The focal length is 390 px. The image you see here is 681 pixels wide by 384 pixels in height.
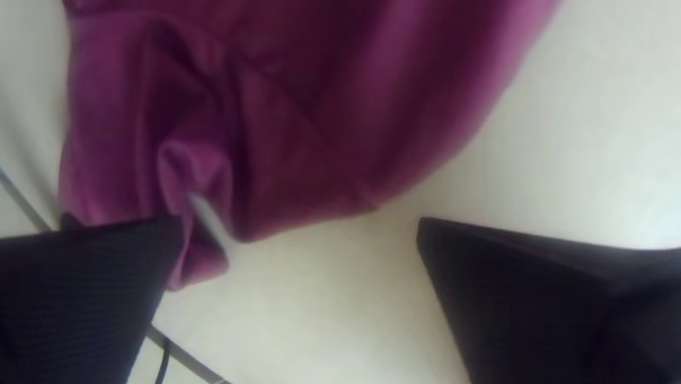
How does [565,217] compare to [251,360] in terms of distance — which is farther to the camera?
[251,360]

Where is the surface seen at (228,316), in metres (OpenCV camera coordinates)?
(-0.064, 0.075, 0.214)

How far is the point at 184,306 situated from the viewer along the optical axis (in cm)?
22.4

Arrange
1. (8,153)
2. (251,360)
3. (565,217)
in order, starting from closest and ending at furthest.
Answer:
(565,217) < (251,360) < (8,153)

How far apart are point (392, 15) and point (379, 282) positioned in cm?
11.6

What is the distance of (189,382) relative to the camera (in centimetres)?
25.2

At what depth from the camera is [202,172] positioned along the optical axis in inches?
6.40

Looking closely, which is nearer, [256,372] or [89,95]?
[89,95]

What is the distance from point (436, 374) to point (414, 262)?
0.070 m

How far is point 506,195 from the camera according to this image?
149mm

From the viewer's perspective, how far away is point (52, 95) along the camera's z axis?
0.213 metres

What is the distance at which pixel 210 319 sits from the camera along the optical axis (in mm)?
220

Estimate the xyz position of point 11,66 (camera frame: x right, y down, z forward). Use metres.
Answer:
(-0.275, -0.093, 0.225)

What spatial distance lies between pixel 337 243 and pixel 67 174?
0.172 metres

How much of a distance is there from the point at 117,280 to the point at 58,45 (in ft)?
0.738

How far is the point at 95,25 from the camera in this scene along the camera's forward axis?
172 millimetres

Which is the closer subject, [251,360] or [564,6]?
[564,6]

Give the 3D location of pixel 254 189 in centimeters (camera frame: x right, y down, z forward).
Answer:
(-3.6, -0.1, 16.1)

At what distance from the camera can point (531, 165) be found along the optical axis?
0.142 metres

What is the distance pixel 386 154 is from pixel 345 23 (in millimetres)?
52

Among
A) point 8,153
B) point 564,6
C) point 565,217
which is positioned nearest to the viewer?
point 564,6

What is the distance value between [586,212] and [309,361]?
0.161 m

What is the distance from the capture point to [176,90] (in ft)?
0.547
